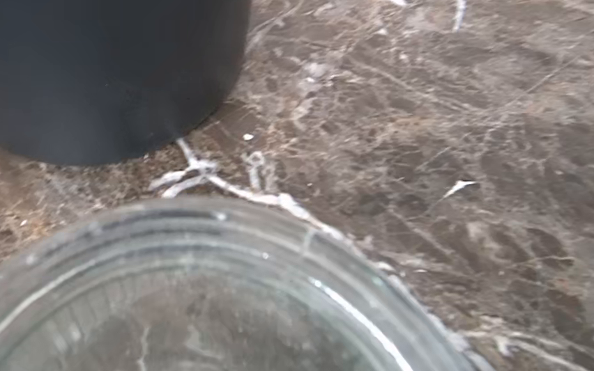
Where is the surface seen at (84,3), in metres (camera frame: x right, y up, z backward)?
(-0.070, 0.057, -0.141)

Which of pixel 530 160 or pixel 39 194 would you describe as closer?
pixel 39 194

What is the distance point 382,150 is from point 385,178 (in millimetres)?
16

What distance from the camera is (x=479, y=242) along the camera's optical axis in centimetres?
23.5

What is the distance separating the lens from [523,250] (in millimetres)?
237

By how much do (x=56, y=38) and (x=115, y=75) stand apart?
3.0 cm

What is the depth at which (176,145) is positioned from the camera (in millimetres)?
231

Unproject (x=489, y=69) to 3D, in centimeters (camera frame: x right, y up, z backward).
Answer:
(10.2, 6.2, -29.1)

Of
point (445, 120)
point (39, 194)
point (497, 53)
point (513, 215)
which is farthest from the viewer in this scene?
point (497, 53)

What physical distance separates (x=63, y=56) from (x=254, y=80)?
122mm

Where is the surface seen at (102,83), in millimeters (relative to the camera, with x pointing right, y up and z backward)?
(-78, 38, -173)

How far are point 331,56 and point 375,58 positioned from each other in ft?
0.08

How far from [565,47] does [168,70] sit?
237mm

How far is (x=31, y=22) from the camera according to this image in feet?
0.45

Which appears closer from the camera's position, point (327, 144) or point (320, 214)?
point (320, 214)

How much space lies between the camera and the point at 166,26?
17.1 centimetres

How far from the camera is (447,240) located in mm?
232

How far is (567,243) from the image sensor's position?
0.797ft

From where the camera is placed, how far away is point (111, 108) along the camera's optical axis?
0.19 metres

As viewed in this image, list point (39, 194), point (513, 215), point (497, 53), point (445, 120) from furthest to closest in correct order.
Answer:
point (497, 53), point (445, 120), point (513, 215), point (39, 194)

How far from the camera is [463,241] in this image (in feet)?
0.77

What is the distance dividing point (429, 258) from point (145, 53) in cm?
14.7
